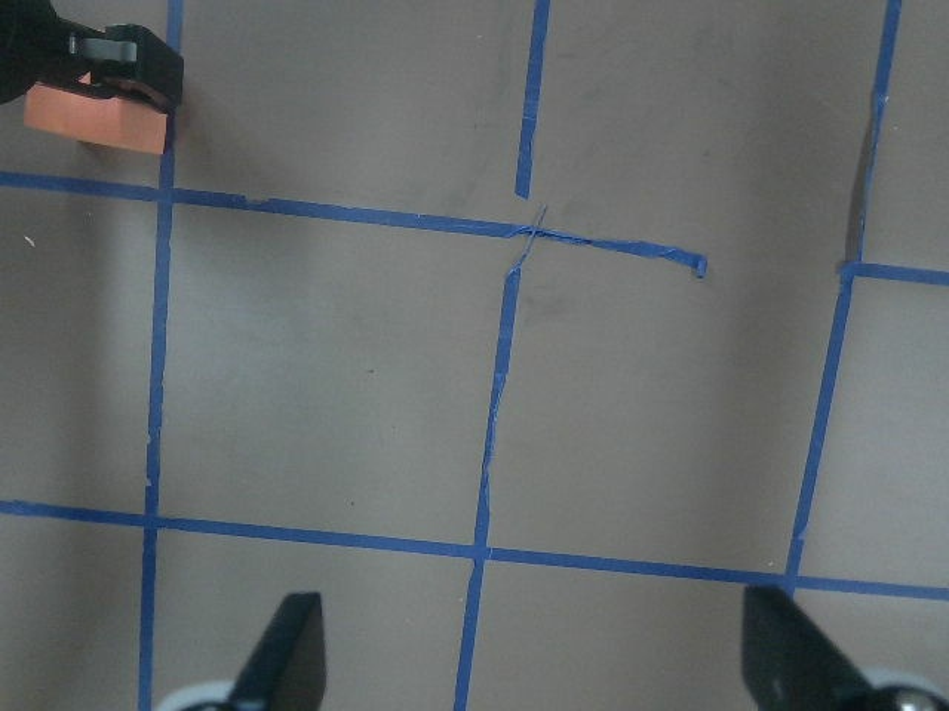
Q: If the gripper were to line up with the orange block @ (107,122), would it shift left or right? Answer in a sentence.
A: Aligning the TCP with the orange block @ (107,122) requires a shift to the left.
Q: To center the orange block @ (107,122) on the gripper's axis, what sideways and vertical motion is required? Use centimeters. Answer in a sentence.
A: Aligning the claw with the orange block @ (107,122) in the gripper frame takes 23.4 centimeters to the left and 17.1 centimeters up.
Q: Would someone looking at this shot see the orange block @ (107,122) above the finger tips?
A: Yes.
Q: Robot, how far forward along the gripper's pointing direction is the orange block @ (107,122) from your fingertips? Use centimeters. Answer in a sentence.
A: Along where the gripper points, the separation between its tips and the orange block @ (107,122) is 26.4 centimeters.
